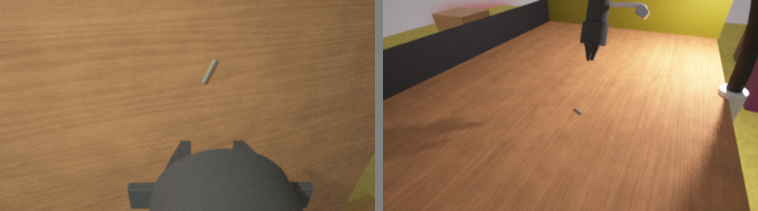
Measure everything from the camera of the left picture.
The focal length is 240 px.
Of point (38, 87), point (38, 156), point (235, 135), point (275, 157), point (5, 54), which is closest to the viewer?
point (5, 54)

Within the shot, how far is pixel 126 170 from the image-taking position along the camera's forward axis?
0.369m

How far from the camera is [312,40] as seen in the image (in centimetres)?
38.1

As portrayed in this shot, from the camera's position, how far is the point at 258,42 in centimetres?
34.3

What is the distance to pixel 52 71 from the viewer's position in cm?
26.1

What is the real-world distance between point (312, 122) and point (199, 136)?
260mm

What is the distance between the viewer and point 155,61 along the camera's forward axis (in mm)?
300

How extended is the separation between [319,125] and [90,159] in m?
0.453

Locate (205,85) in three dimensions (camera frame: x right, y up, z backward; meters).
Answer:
(0.026, 0.029, -0.346)

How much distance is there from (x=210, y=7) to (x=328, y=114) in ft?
1.206

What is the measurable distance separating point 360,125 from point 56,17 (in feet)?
2.156

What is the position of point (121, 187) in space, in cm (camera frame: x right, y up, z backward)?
(-10.7, -13.1, -38.2)

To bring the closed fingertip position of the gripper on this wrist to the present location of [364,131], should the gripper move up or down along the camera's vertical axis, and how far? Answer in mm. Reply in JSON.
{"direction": "down", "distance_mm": 35}

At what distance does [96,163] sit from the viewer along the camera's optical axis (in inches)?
13.48

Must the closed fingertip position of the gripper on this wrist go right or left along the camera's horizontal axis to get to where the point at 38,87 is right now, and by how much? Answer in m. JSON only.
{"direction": "left", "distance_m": 0.184}

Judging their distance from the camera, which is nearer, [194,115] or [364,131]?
[194,115]

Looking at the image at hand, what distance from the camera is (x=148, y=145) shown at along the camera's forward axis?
361 millimetres

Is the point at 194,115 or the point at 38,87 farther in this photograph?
the point at 194,115

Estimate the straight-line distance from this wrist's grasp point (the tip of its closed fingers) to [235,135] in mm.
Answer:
250

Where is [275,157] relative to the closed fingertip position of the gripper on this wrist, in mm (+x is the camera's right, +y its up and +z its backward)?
(169, -82, -322)

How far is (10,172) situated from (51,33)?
0.615 ft

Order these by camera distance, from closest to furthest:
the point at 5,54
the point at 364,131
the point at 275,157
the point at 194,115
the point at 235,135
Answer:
the point at 5,54 → the point at 194,115 → the point at 235,135 → the point at 275,157 → the point at 364,131

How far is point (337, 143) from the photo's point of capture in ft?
1.879

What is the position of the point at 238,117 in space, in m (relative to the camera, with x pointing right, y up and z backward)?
(0.087, -0.021, -0.404)

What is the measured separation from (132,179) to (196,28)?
0.252 meters

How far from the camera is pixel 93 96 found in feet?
0.956

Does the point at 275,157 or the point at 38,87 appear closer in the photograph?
the point at 38,87
